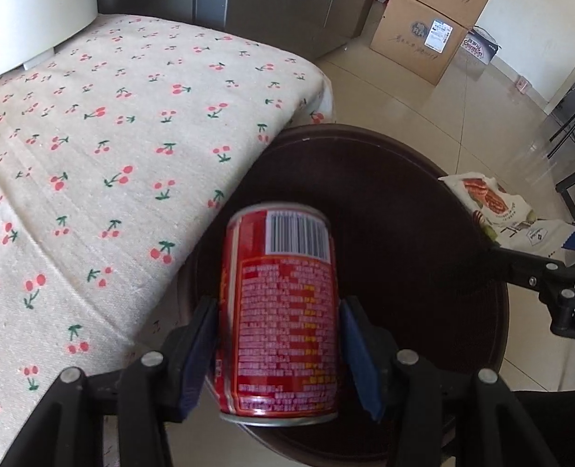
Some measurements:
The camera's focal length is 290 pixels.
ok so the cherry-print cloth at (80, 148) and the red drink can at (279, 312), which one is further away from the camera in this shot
the cherry-print cloth
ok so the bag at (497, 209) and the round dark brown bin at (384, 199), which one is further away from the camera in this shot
the round dark brown bin
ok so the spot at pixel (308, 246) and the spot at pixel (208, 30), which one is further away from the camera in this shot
the spot at pixel (208, 30)
